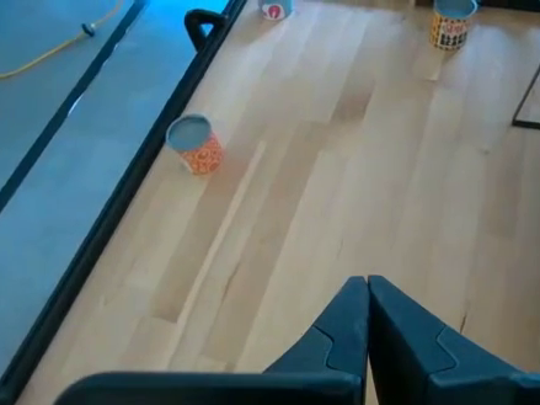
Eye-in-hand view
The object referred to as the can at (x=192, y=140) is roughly 84 mm long.
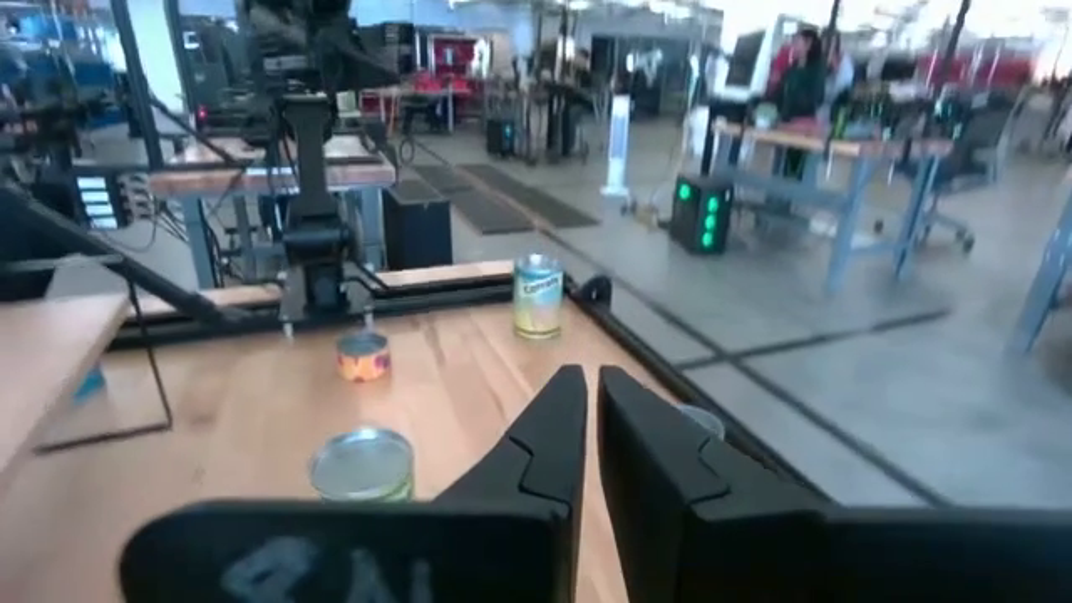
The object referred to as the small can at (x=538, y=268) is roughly 114 mm long.
